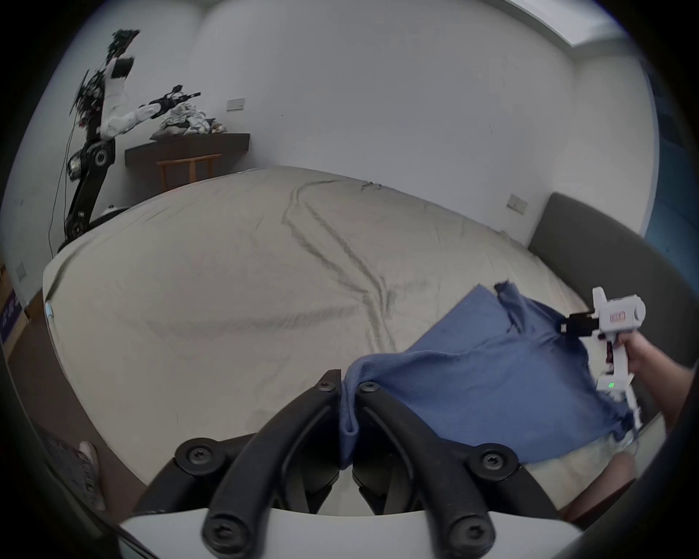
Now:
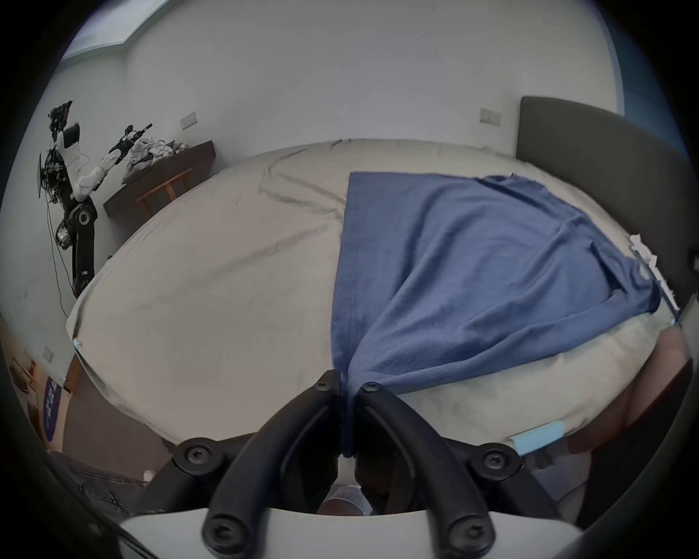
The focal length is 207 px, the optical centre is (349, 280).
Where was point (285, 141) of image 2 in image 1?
[319, 164]
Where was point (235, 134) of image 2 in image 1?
[274, 137]
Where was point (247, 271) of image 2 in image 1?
[260, 341]
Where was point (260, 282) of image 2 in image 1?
[274, 365]
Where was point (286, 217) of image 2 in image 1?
[309, 277]
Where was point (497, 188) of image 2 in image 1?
[510, 296]
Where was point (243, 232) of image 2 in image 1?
[260, 278]
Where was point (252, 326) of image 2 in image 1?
[263, 419]
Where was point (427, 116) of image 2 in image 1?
[459, 187]
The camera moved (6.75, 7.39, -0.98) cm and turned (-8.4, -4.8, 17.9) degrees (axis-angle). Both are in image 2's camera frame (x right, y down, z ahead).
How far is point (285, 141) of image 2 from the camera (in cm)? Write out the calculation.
Match in image 1: (319, 164)
Lens distortion: too large to triangulate
Estimated depth ≈ 116.1 cm
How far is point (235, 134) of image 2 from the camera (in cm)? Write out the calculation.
Match in image 1: (274, 137)
Lens distortion: too large to triangulate
Estimated depth ≈ 109.0 cm
